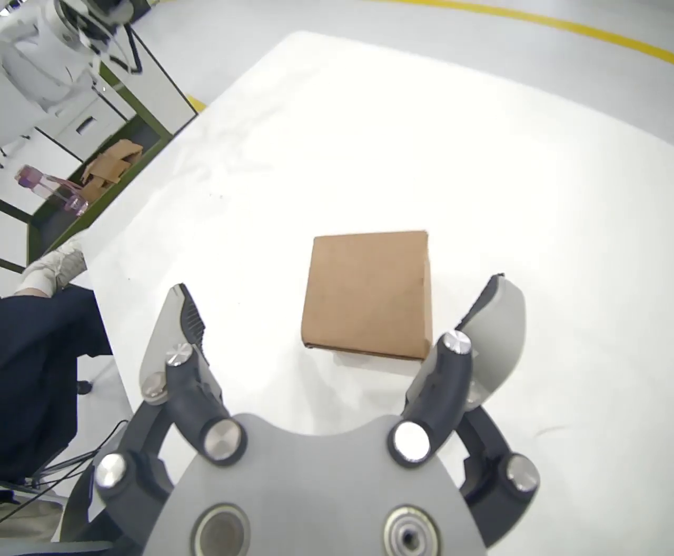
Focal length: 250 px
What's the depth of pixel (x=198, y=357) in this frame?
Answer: 81 mm.
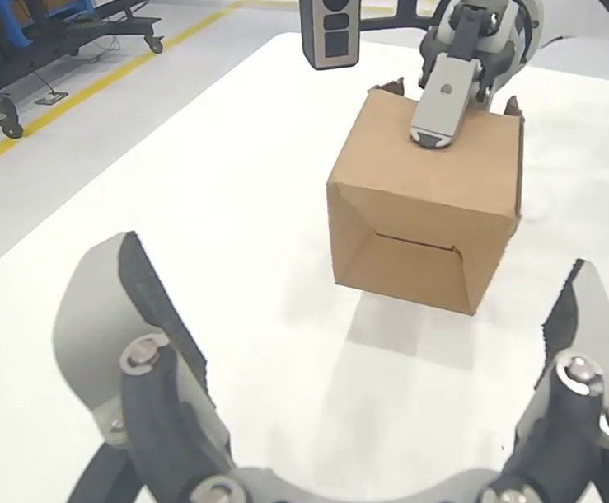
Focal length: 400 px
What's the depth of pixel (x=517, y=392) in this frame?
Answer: 238 mm.
